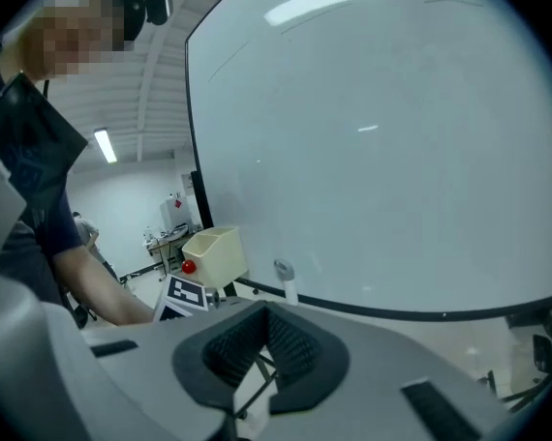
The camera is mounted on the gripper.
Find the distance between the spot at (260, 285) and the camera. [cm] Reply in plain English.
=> The distance from the camera to the spot at (260, 285) is 32.6 cm.
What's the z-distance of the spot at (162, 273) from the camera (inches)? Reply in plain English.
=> In camera coordinates, the spot at (162, 273) has a depth of 100.8 in.
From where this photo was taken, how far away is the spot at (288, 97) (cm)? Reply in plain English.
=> The spot at (288, 97) has a depth from the camera of 18.6 cm.
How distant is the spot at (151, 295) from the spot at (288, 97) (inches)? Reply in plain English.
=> From the spot at (288, 97) to the spot at (151, 295) it is 120.1 in.
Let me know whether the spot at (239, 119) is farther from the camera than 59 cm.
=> Nope
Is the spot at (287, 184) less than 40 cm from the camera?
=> Yep
